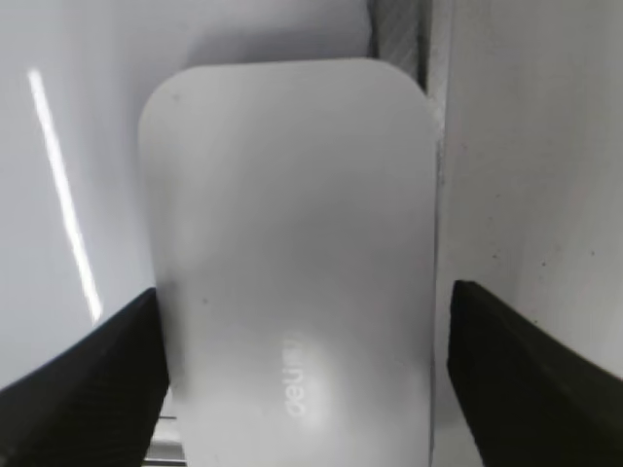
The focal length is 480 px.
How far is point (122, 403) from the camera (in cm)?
9.2
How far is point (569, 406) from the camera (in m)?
0.069
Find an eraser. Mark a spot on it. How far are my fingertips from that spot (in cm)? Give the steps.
Where the fingertips would meet: at (309, 316), depth ≈ 12.1 cm
Eraser: at (293, 264), depth ≈ 10.5 cm
Forward = object depth − fingertip depth = 10.5 − 12.1 = -1.6 cm
Right of the fingertips ≈ -0.3 cm
Down from the fingertips ≈ -1.5 cm
Total distance = √(forward² + right² + down²) = √((-1.6)² + (-0.3)² + (-1.5)²) = 2.2 cm
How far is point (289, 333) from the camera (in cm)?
10.9
